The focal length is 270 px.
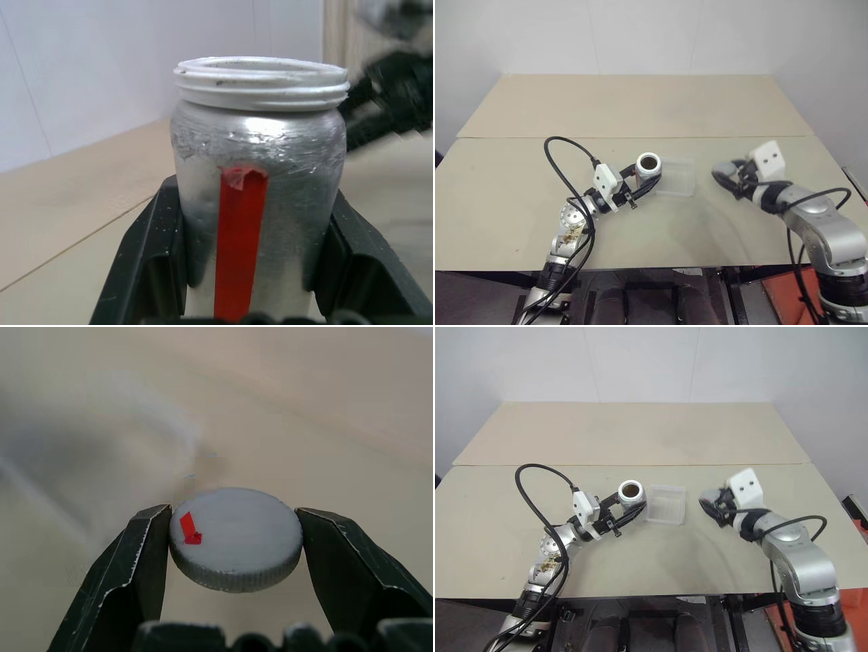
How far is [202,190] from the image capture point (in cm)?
6.1

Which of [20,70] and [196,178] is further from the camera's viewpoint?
[20,70]

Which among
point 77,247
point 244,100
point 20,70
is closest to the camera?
point 244,100

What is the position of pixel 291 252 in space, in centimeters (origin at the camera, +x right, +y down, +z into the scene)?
(1.7, 2.1, 6.3)

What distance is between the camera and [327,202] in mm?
62

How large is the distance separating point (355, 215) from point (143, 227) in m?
0.05

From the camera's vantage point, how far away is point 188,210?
0.07 metres

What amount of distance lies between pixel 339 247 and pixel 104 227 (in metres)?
0.31

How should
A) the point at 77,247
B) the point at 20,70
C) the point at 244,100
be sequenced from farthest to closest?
the point at 20,70, the point at 77,247, the point at 244,100

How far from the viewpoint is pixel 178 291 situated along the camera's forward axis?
6.3 centimetres

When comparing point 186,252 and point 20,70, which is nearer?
point 186,252

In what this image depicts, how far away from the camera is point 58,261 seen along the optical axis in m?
0.27

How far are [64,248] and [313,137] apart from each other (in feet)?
1.02

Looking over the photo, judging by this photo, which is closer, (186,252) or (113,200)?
(186,252)

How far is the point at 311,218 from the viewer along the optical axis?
0.06 meters

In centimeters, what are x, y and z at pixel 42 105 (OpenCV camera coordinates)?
(-40.5, -13.1, 60.4)

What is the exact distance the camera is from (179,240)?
0.06 meters

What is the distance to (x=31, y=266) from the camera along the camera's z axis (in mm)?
264

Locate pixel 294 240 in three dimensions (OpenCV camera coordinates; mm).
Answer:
(18, 18, 61)

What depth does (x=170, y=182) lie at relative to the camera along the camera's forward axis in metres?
0.08
